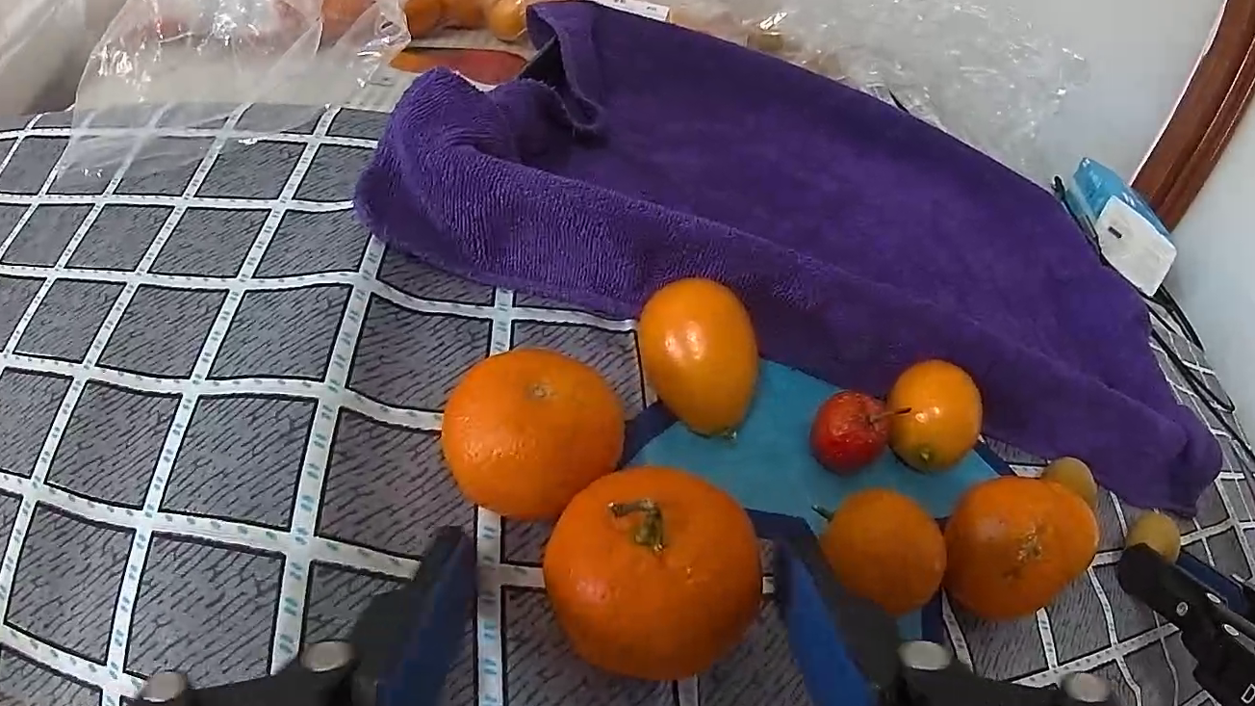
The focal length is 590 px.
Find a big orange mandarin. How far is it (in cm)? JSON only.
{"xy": [654, 571], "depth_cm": 9.6}
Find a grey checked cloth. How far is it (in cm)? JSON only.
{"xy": [154, 391], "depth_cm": 12.1}
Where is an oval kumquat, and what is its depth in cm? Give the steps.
Pixel: (699, 355)
Opposite edges: (687, 278), (713, 436)
Size in the image = sqrt((713 - 687)**2 + (436 - 278)**2) = 160 px
True size ~ 4.2 cm
Depth = focal length * true size / size in the image = 590 * 4.2 / 160 = 15.5 cm
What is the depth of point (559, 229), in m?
0.160
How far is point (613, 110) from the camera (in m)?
0.260
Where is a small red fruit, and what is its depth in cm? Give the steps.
Pixel: (848, 431)
Opposite edges: (837, 473), (863, 394)
Size in the image = sqrt((863 - 837)**2 + (473 - 394)**2) = 83 px
True size ~ 2.3 cm
Depth = focal length * true size / size in the image = 590 * 2.3 / 83 = 16.3 cm
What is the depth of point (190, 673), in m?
0.086
